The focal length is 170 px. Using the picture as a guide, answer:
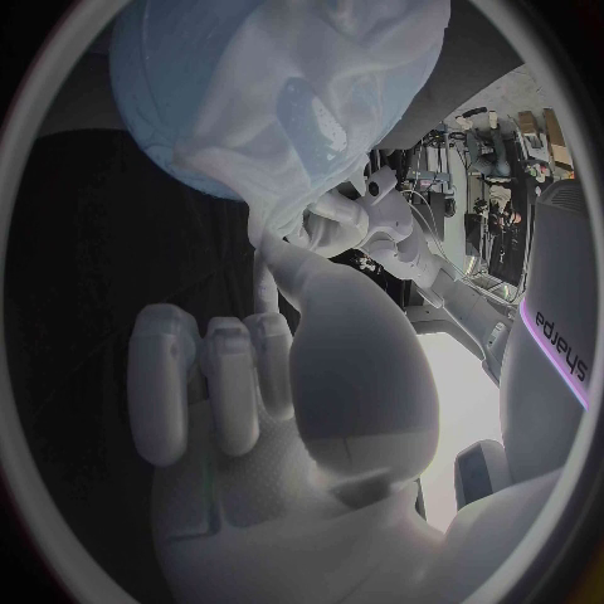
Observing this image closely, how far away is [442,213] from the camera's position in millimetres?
1016

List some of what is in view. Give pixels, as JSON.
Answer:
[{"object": "mask", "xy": [269, 194]}]

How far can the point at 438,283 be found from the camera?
0.367 metres
